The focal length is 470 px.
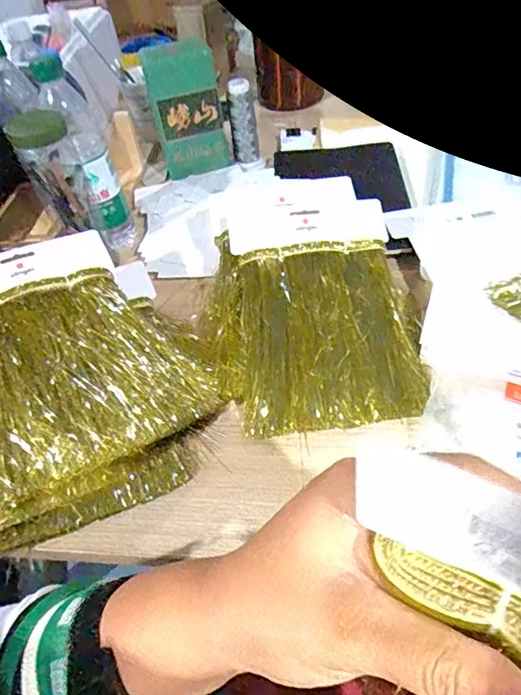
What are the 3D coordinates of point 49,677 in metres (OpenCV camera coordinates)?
(-0.098, 0.153, 0.216)

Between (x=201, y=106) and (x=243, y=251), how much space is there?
30.5cm

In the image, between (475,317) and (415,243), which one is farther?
(415,243)

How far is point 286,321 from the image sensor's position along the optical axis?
17.42 inches

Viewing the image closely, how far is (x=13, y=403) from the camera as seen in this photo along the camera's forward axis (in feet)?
1.244

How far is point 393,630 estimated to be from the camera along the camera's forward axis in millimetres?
147

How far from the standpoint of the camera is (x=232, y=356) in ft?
1.469

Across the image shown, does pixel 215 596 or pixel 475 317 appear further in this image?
pixel 475 317

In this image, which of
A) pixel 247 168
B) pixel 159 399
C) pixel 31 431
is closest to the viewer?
pixel 31 431

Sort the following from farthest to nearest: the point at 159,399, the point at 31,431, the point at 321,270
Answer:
1. the point at 321,270
2. the point at 159,399
3. the point at 31,431

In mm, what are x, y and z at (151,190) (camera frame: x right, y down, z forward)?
(-167, -240, 711)

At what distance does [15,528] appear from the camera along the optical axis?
37.1 centimetres

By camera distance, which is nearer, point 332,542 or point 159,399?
point 332,542

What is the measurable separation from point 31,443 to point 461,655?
0.334 m

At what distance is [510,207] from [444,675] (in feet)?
1.867

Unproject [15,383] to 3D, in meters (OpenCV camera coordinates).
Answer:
(-0.204, 0.030, 0.388)

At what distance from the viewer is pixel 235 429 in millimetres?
422

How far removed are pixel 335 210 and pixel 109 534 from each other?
1.264 feet

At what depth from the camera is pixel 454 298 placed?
1.529 feet

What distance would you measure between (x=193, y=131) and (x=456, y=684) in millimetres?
716

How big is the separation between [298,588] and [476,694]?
61mm

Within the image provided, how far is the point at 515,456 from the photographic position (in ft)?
1.174

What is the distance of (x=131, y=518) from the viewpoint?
1.256 feet
